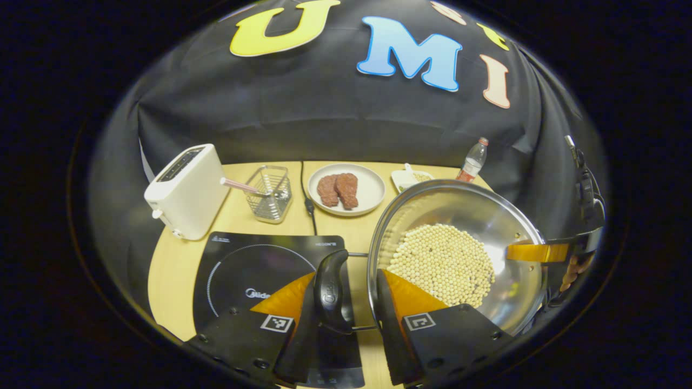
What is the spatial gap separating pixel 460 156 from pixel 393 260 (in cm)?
65.1

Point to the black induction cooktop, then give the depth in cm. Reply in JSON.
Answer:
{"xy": [254, 275], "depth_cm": 21.9}

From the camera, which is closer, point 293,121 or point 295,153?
point 293,121

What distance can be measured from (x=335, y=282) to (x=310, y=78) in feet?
1.690

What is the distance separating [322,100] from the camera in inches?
16.45

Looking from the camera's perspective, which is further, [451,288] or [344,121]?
[344,121]

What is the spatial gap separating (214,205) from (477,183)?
91.1cm

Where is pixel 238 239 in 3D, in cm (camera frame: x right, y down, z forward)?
(-20.4, 9.0, 27.0)

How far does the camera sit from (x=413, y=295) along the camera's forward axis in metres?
0.091

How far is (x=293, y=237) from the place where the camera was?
29.0 cm

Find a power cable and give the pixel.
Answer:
(307,201)

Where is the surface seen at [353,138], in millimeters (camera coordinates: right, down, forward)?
(23, -211, 521)

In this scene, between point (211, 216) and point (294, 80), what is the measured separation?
0.457 m

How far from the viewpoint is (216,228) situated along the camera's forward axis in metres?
0.323

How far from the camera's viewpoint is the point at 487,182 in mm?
678

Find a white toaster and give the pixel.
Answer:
(186, 192)

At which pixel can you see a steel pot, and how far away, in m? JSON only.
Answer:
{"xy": [460, 205], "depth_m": 0.218}

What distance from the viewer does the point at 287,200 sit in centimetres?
39.6

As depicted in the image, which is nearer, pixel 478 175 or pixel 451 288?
pixel 451 288

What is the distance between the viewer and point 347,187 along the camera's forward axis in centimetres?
45.4

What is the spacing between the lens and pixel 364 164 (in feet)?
1.914

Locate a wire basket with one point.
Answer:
(270, 192)
